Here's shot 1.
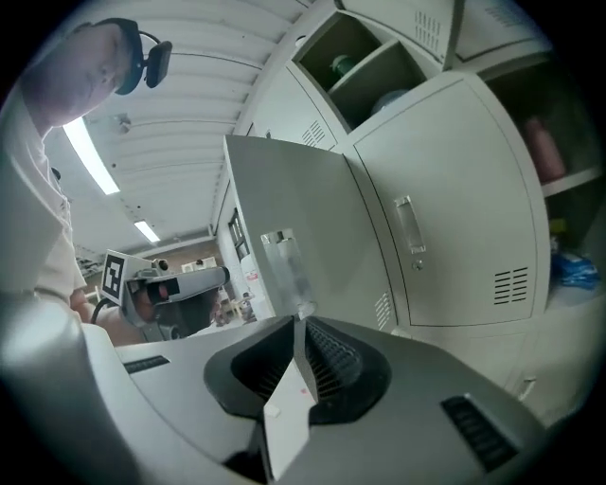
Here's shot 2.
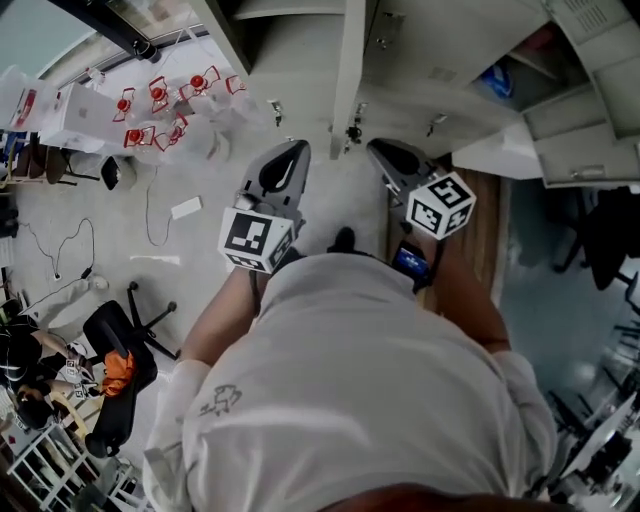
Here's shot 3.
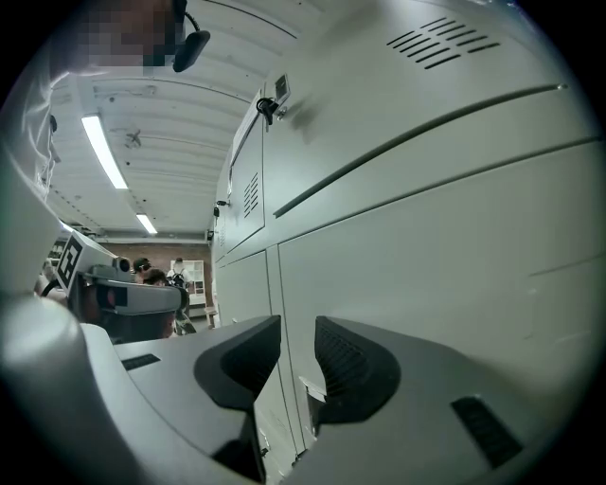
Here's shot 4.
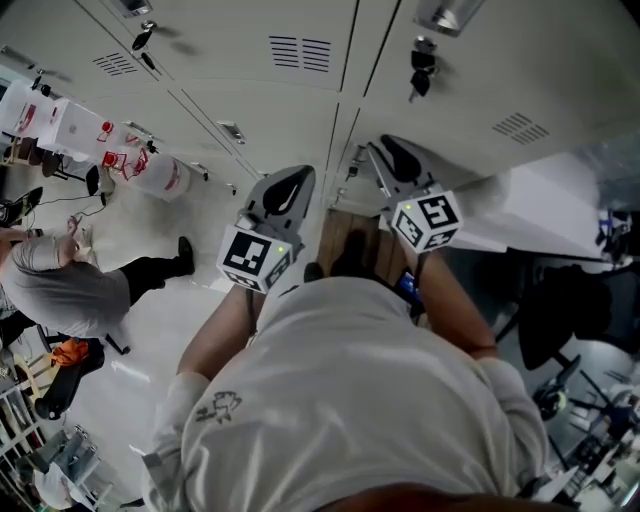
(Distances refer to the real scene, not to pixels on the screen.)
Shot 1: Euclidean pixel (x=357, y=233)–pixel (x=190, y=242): 467.2 centimetres
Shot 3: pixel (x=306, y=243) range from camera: 11.8 centimetres
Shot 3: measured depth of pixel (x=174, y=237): 349.1 centimetres
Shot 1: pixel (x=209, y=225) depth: 387.8 centimetres
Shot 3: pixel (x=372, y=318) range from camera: 7.2 centimetres
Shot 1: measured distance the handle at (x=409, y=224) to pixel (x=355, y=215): 10.3 centimetres
